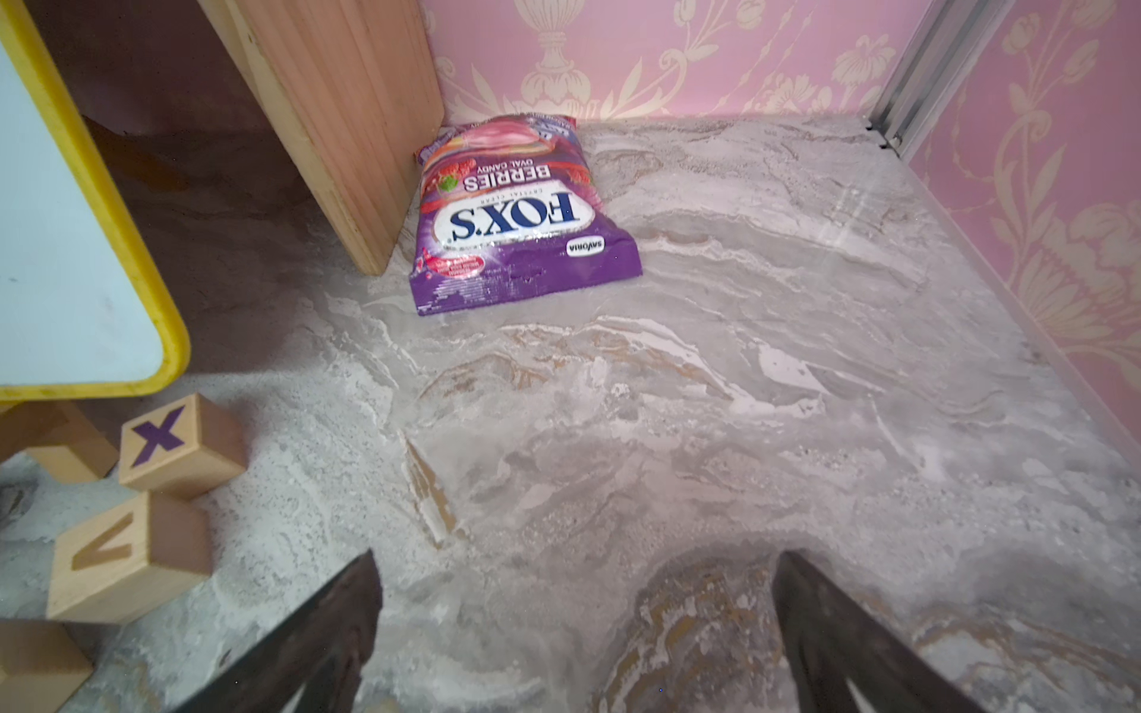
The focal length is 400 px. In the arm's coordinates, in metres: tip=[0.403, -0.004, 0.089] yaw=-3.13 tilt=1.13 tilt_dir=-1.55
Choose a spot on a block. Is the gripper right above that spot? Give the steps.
Block: pixel (132, 558)
Spot straight below the gripper: (575, 621)
Offset right in the picture ≈ -0.157 m
Offset up in the picture ≈ 0.013 m
Picture right, in the arm's axes = (cos(yaw), sin(yaw)) = (cos(-3.13), sin(-3.13)) = (-1.000, -0.012)
Picture up, in the arm's axes = (-sin(yaw), cos(yaw)) = (0.012, -1.000)
Move = offset right × picture right + offset up × picture up = -0.157 × (-1.000, -0.012) + 0.013 × (0.012, -1.000) = (0.157, -0.011) m
Target = tip + move = (0.403, -0.004) + (0.157, -0.011) = (0.560, -0.015) m
Length of the move = √(0.157² + (-0.011)²) = 0.157 m
Lined up (within 0.02 m)? 0.157 ≥ 0.02, so no
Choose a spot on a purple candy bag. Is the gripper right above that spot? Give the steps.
Purple candy bag: pixel (517, 236)
Spot straight below the gripper: (575, 621)
Offset right in the picture ≈ -0.034 m
Offset up in the picture ≈ 0.174 m
Picture right, in the arm's axes = (cos(yaw), sin(yaw)) = (cos(-3.13), sin(-3.13)) = (-1.000, -0.012)
Picture up, in the arm's axes = (-sin(yaw), cos(yaw)) = (0.012, -1.000)
Move = offset right × picture right + offset up × picture up = -0.034 × (-1.000, -0.012) + 0.174 × (0.012, -1.000) = (0.036, -0.174) m
Target = tip + move = (0.403, -0.004) + (0.036, -0.174) = (0.439, -0.178) m
Length of the move = √(0.036² + (-0.174)²) = 0.178 m
Lined up (within 0.02 m)? 0.178 ≥ 0.02, so no
